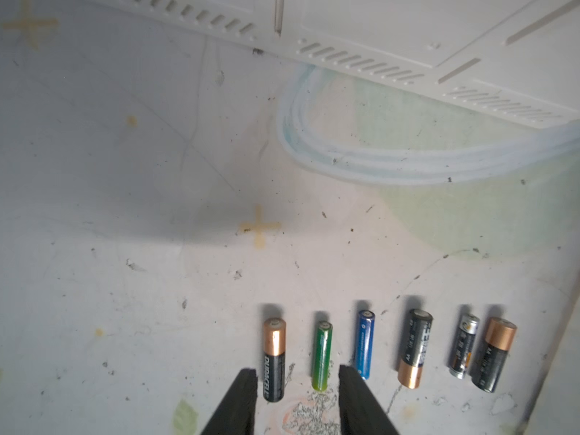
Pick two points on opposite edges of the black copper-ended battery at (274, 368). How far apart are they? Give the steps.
True size ≈ 5.0 cm
Endpoints: (274, 318), (274, 401)
Size in the image = 401 - 318 = 83 px
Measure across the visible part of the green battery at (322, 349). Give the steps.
True size ≈ 4.5 cm
Endpoints: (318, 390), (325, 320)
Size in the image = sqrt((325 - 318)^2 + (390 - 320)^2) = 70 px
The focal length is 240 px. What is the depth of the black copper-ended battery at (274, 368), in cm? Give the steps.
Distance = focal length * true size / size in the image = 240 * 5.0 / 83 = 14.5 cm
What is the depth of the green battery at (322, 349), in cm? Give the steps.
Distance = focal length * true size / size in the image = 240 * 4.5 / 70 = 15.4 cm
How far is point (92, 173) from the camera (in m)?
0.127
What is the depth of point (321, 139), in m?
0.136
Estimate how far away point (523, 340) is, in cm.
18.1
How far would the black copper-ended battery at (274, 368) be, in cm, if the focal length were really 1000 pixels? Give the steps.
Distance = focal length * true size / size in the image = 1000 * 5.0 / 83 = 60.2 cm
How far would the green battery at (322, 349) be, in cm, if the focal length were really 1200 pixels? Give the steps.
Distance = focal length * true size / size in the image = 1200 * 4.5 / 70 = 77.1 cm
